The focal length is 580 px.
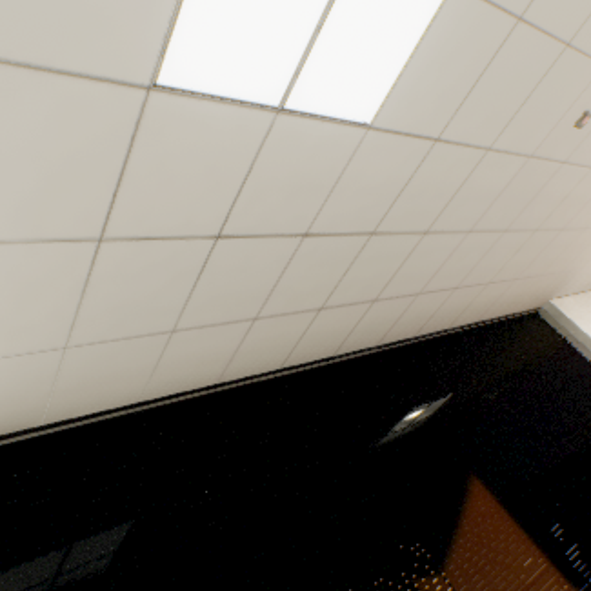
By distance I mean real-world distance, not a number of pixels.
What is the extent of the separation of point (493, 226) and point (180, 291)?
235 centimetres

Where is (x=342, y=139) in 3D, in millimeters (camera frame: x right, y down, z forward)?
(162, -559, 2317)

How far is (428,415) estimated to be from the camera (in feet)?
13.2

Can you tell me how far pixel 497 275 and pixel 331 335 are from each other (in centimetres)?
177

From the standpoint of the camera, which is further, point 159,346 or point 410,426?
point 410,426

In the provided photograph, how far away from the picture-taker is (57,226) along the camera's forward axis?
1719 mm

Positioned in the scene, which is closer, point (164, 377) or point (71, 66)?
point (71, 66)

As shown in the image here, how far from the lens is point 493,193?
355cm

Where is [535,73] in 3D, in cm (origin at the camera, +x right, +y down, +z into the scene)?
(104, -94, 288)

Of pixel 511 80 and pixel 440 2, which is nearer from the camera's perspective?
pixel 440 2

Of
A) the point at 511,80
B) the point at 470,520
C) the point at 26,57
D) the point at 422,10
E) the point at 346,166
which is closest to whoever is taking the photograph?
the point at 26,57

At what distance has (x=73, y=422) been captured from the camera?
2480mm

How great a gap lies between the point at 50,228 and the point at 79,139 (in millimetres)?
290

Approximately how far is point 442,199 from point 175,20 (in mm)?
1962

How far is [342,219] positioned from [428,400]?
1928 millimetres

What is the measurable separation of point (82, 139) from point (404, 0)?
1.12 metres

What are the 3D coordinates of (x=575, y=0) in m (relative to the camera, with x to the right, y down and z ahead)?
(1.09, -1.14, 2.67)

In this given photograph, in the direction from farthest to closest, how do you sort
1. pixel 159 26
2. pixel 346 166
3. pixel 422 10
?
pixel 346 166 → pixel 422 10 → pixel 159 26

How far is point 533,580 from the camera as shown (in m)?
3.24

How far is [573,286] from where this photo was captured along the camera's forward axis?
6.63m

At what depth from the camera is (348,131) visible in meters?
2.31

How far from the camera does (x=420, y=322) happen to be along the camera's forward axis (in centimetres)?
443

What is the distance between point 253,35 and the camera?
1737mm
